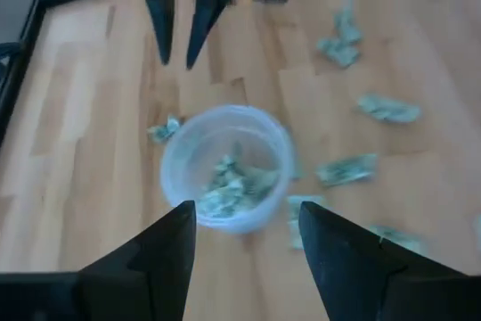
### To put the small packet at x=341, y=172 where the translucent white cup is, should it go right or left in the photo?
Left.

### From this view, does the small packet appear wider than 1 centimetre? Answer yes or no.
Yes.

